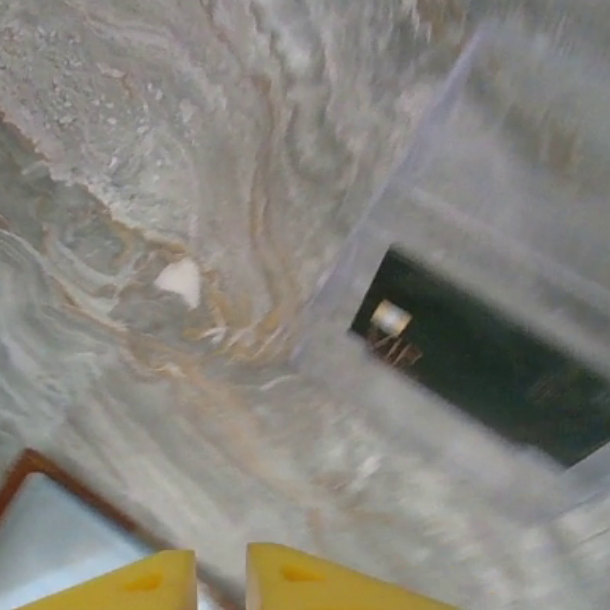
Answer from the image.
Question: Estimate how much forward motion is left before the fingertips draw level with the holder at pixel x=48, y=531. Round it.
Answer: 13 cm.

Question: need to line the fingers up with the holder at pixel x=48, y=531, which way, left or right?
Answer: Left.

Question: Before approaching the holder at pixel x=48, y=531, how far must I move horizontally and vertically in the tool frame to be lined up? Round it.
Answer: Left by 7 cm; down by 11 cm.

